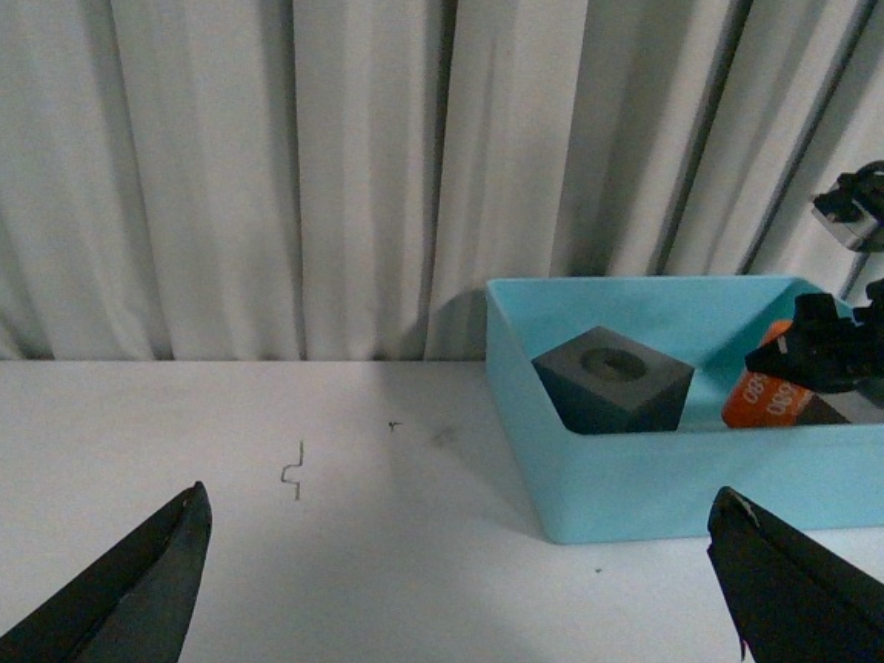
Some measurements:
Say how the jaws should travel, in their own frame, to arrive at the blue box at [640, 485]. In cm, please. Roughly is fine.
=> right 15 cm; down 19 cm; forward 22 cm
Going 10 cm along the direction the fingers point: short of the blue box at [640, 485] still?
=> yes
